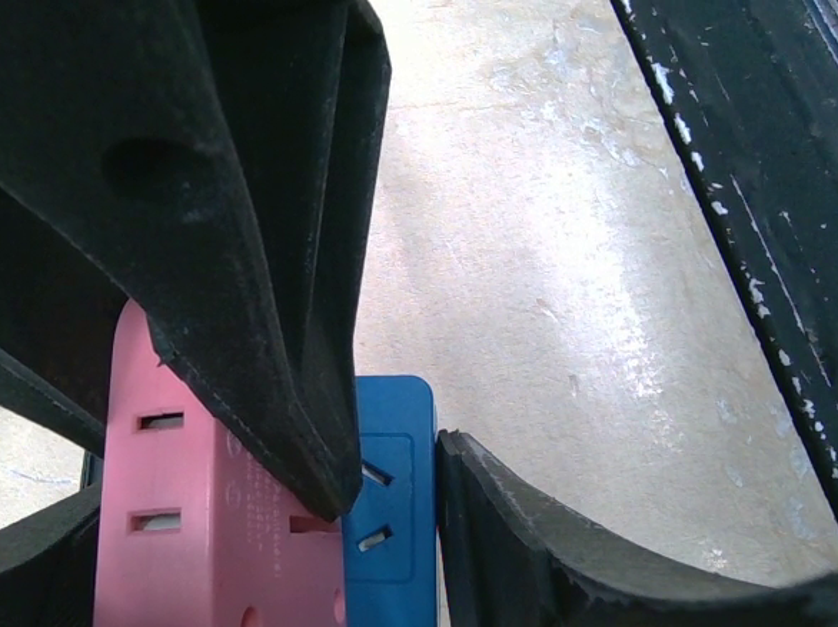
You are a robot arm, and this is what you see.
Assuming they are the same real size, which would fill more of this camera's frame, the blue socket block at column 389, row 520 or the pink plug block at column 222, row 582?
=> the pink plug block
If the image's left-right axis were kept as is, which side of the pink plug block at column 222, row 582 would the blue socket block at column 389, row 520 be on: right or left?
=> right
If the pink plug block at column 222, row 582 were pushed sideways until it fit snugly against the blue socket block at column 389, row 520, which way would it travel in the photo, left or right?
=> right
